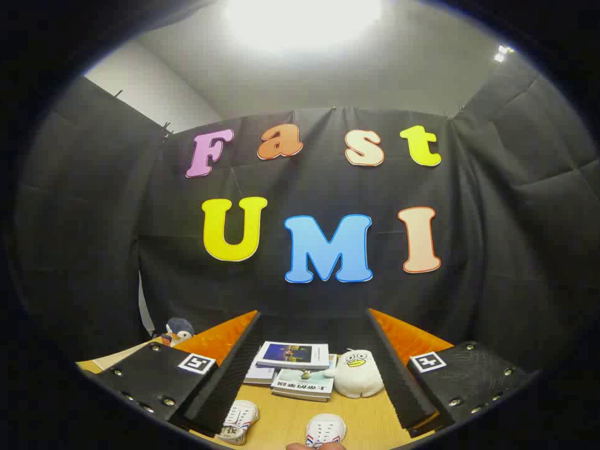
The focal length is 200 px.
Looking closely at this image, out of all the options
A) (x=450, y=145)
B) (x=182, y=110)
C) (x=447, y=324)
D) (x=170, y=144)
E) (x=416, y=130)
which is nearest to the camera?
(x=447, y=324)

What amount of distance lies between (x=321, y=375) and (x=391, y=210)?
764 mm

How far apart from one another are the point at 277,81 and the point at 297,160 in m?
2.015

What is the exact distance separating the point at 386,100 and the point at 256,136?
6.044ft

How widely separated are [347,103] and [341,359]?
8.926 feet

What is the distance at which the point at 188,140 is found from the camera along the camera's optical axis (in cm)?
120.2

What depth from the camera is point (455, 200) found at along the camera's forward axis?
736 mm

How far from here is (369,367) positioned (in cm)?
37.8

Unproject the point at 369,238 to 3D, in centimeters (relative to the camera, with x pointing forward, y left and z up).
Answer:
(80.5, -28.5, -6.2)

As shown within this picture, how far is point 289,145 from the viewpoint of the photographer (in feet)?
3.283

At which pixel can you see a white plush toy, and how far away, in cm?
(357, 374), 37.9 cm

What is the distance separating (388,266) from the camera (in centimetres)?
76.3

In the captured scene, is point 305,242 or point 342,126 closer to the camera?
point 305,242

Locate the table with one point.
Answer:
(282, 419)

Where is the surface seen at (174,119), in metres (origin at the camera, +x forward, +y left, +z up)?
(1.567, 1.339, 1.278)

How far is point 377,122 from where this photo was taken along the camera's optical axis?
96.3 cm

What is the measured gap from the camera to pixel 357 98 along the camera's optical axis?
76.81 inches

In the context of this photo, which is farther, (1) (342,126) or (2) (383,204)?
(1) (342,126)

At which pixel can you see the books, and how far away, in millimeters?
[293, 355], 545 millimeters

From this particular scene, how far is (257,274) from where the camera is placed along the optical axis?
0.868m
